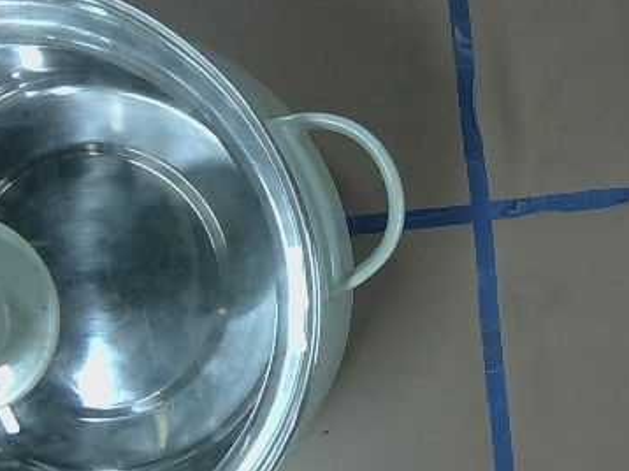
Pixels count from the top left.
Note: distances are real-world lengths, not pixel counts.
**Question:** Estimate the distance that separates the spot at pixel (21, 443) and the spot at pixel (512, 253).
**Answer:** Going straight from the spot at pixel (21, 443) to the spot at pixel (512, 253) covers 259 millimetres.

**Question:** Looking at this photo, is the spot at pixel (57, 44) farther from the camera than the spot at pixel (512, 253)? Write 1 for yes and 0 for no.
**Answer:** 0

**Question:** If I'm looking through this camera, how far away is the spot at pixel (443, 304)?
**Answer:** The range from the camera to the spot at pixel (443, 304) is 424 millimetres.

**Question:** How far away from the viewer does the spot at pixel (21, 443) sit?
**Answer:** The estimated depth of the spot at pixel (21, 443) from the camera is 395 millimetres.

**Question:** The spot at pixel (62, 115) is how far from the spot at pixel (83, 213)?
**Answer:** The spot at pixel (83, 213) and the spot at pixel (62, 115) are 51 millimetres apart.

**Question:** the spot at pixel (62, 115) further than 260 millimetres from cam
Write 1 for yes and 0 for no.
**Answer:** 1

